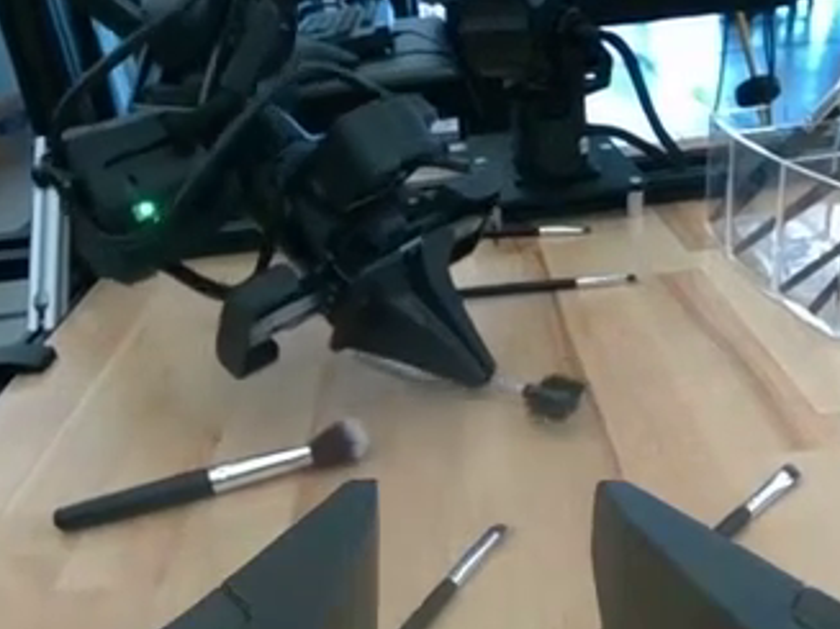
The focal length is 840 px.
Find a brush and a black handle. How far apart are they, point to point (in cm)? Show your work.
Brush: pixel (337, 448), depth ~ 37.7 cm
Black handle: pixel (178, 489), depth ~ 36.4 cm
Difference in the image plane ~ 7.0 cm
Depth difference = 37.7 - 36.4 = 1.3 cm
Distance = sqrt(difference in the image plane**2 + depth difference**2) = sqrt(7.0**2 + 1.3**2) = 7.1 cm
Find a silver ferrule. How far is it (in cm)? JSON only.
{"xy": [486, 540], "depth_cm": 31.8}
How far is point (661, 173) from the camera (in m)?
0.635
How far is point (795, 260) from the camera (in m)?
0.471
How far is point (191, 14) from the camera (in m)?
0.392
